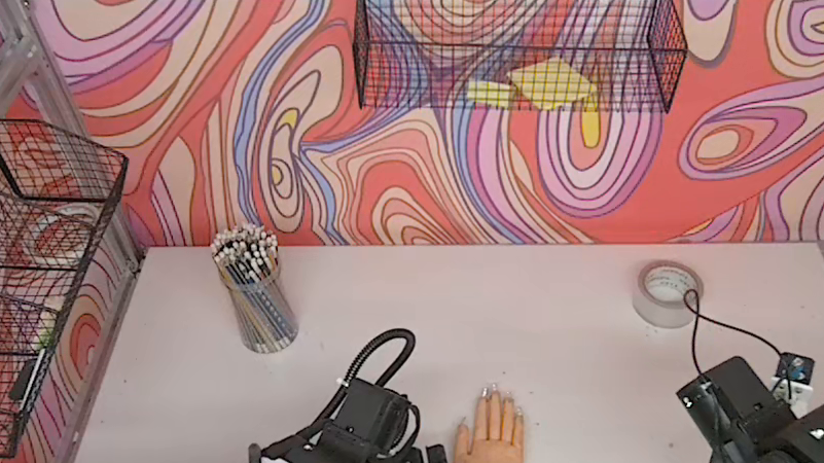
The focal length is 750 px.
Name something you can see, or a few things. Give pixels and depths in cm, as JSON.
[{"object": "yellow sticky notes", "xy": [553, 84], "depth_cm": 93.1}]
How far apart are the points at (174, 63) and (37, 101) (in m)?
0.189
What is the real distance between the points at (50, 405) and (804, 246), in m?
1.188
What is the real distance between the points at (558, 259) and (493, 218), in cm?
13.0
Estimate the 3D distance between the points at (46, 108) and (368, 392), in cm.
66.5
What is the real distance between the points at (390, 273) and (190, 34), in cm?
46.3
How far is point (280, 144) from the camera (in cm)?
111.8
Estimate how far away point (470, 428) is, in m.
1.009
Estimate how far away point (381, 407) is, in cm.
70.5
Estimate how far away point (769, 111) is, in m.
1.082
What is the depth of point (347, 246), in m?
1.258
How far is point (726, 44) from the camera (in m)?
1.013
